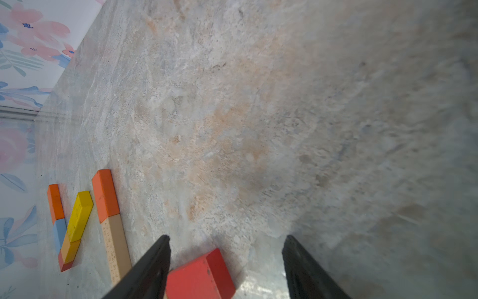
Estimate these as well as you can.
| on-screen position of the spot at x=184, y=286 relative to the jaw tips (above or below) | below |
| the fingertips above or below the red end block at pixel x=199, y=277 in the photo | above |
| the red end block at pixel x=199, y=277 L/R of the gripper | left |
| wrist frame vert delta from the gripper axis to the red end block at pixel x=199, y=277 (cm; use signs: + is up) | -4 |
